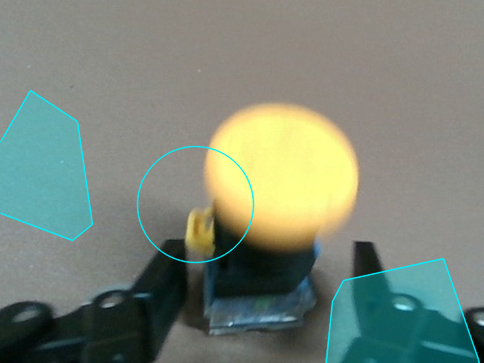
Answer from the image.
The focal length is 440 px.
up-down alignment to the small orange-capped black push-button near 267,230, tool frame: 1.7 inches up
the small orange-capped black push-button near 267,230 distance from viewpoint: 4.3 inches
